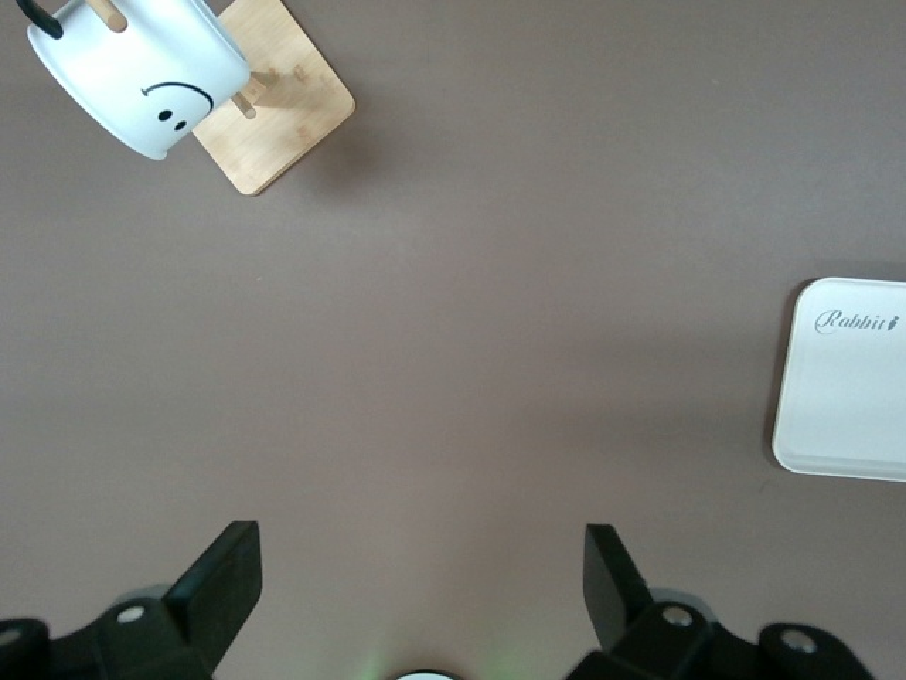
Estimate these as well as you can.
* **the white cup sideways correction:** 0.167m to the left
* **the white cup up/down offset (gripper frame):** 0.203m up
